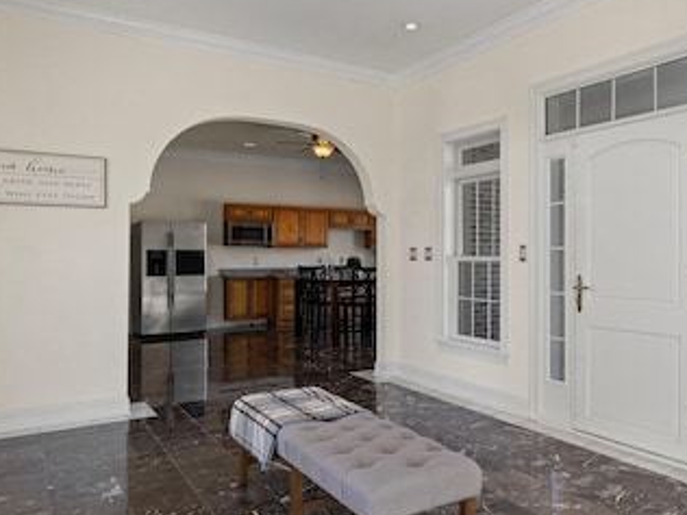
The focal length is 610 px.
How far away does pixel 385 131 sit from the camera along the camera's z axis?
630cm

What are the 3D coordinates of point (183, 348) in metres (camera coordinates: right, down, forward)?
(-1.98, 1.20, 8.73)

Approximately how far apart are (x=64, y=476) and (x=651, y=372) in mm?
3479

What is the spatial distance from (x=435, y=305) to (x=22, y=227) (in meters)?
3.27

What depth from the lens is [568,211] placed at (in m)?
4.12

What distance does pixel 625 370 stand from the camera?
367cm

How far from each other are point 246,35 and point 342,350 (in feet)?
13.4

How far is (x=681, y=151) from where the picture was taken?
10.8ft

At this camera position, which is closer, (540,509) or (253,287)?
(540,509)

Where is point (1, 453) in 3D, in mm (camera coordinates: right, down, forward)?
(-2065, 1231, 4422)

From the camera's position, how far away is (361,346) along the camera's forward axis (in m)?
8.33

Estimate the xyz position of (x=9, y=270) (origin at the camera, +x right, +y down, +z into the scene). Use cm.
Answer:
(-226, 9, 495)

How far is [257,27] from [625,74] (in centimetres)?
292

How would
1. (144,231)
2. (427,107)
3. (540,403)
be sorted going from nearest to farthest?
(540,403)
(427,107)
(144,231)

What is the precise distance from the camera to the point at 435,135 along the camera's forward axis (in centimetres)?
568

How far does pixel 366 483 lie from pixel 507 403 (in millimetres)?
2827

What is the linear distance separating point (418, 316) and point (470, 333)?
0.69m

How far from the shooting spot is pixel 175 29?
5287 millimetres

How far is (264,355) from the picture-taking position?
7.98 metres

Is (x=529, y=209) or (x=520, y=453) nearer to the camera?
(x=520, y=453)

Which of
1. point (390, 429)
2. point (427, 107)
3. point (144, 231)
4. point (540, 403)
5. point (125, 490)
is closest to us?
point (390, 429)

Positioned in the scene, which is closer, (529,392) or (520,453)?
(520,453)

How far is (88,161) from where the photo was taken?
5.14 metres
